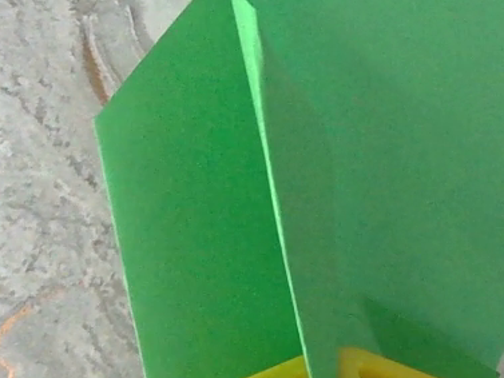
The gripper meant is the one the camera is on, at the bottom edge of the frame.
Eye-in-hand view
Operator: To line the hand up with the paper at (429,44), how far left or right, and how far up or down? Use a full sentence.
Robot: For a straight-on approach to the paper at (429,44), shift the end effector 2.3 cm right and 4.9 cm up.
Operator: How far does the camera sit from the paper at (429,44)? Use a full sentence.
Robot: The camera sees the paper at (429,44) at a depth of 12.0 cm.
